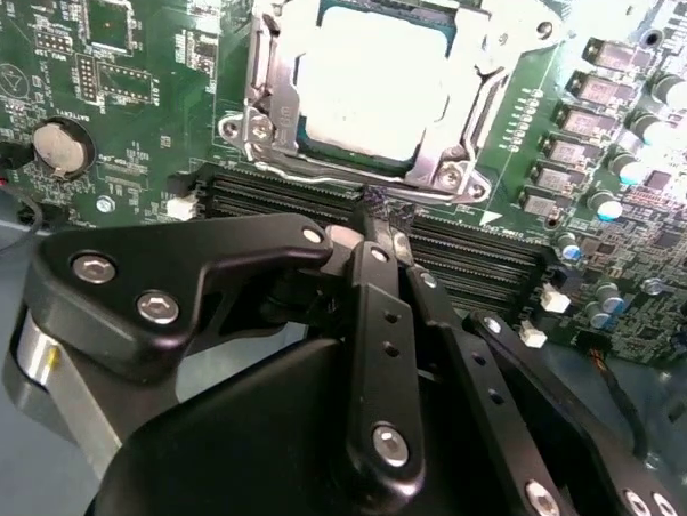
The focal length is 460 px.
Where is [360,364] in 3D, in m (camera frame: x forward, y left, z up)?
(0.075, -0.003, -0.018)

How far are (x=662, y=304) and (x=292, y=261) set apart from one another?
167 millimetres

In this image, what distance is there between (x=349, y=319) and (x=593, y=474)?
0.174 ft

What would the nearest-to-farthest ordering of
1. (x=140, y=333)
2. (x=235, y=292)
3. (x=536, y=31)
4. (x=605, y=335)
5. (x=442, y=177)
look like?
1. (x=140, y=333)
2. (x=235, y=292)
3. (x=536, y=31)
4. (x=442, y=177)
5. (x=605, y=335)

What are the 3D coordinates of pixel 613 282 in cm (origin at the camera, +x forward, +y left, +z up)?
(18.4, -11.0, -1.0)

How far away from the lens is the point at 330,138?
156mm

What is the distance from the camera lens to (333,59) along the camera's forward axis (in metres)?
0.142

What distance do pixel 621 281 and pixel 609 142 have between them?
0.202 ft

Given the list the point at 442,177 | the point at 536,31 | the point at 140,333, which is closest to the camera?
the point at 140,333

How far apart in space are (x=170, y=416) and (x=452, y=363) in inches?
2.12

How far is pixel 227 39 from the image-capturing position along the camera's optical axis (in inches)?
5.88

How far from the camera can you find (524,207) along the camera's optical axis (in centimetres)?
16.3

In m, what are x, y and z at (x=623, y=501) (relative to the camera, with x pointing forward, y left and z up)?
(0.076, -0.047, -0.041)

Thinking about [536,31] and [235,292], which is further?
[536,31]

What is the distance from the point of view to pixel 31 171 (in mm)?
188

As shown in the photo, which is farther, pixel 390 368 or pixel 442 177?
pixel 442 177

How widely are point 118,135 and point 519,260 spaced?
0.542 feet

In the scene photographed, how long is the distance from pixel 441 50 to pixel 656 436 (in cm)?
15.9

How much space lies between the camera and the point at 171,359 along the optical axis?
0.070 metres

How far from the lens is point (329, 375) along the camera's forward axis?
81 mm

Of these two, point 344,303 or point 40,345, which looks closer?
point 40,345

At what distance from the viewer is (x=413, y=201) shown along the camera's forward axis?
0.568 ft

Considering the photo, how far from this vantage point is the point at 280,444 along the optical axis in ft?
0.210
